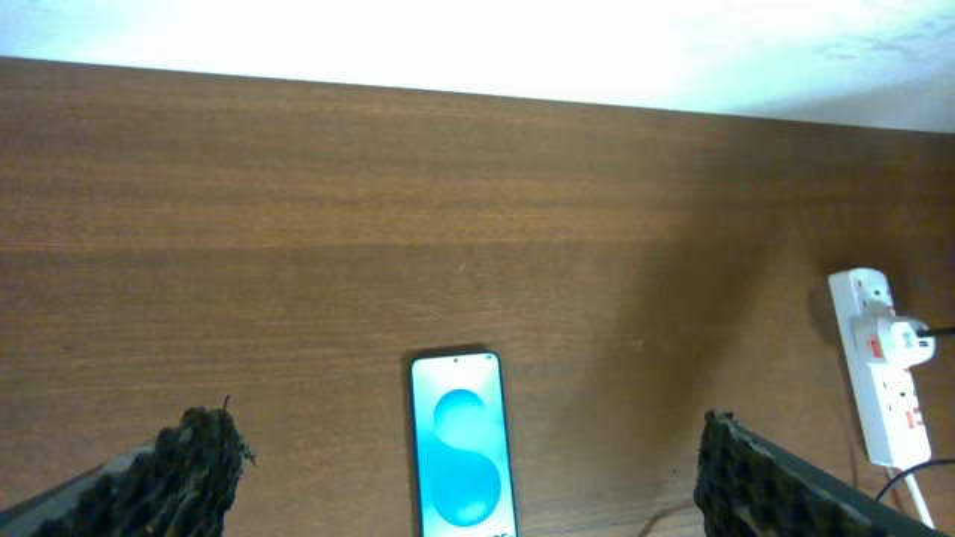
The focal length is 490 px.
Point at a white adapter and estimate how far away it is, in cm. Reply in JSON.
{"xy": [884, 345], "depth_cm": 47.9}
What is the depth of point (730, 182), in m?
0.54
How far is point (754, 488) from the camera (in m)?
0.08
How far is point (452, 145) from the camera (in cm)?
45.0
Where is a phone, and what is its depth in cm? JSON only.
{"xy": [463, 449], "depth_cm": 38.1}
